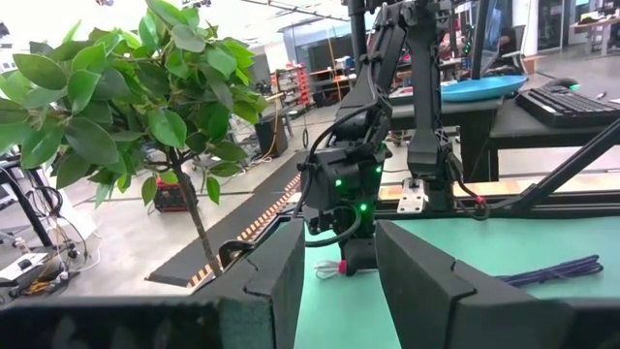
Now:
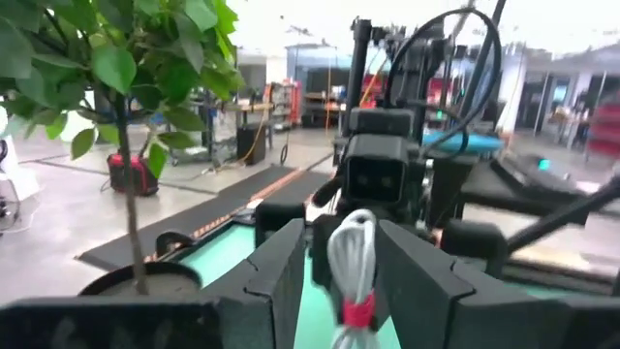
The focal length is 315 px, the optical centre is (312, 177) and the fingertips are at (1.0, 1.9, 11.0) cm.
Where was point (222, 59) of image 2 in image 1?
[244, 88]
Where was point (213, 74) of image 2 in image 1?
[239, 102]
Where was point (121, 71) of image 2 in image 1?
[174, 130]
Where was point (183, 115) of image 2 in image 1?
[226, 148]
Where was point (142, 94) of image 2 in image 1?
[192, 142]
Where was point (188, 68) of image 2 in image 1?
[221, 108]
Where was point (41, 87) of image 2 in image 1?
[121, 162]
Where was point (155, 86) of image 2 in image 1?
[199, 131]
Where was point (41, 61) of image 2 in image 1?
[118, 142]
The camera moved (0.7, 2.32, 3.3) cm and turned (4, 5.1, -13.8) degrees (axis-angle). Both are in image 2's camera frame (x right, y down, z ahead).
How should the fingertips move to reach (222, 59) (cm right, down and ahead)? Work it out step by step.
In image 1: (244, 88)
Lens distortion: small
Corrected for the turn = (244, 88) rotated by (-4, -5.1, 13.8) degrees = (237, 93)
Disparity in y = 93 - 59 = 34 px
Pixels from centre = 93 - 177 = -84 px
Depth = (focal length * move down - pixels from centre * move ahead) / disparity = (315 * 2.32 - (-84) * 3.3) / 34 = (730.8 - (-277.2)) / 34 = 1008 / 34 = 29.6 cm
Right of the camera = (x - centre x) * depth / focal length = (222 - 312) * 29.6 / 315 = -8.5 cm
Down from the camera = (y - centre y) * depth / focal length = (59 - 177) * 29.6 / 315 = -11.1 cm
From the fingertips = (right, down, depth) - fingertips = (-8.5, -11.1, 29.6) - (1.0, 1.9, 11.0) = (-9.5, -13.0, 18.6) cm
Between the fingers? no
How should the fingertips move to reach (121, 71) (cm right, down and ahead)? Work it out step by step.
In image 1: (174, 130)
Lens distortion: small
Corrected for the turn = (174, 130) rotated by (-4, -5.1, 13.8) degrees = (155, 115)
Disparity in y = 115 - 71 = 44 px
Pixels from centre = 115 - 177 = -62 px
Depth = (focal length * move down - pixels from centre * move ahead) / disparity = (315 * 2.32 - (-62) * 3.3) / 44 = (730.8 - (-204.6)) / 44 = 935.4 / 44 = 21.3 cm
Right of the camera: about -13.1 cm
Down from the camera: about -7.3 cm
From the fingertips = (right, down, depth) - fingertips = (-13.1, -7.3, 21.3) - (1.0, 1.9, 11.0) = (-14.1, -9.2, 10.3) cm
Between the fingers? no
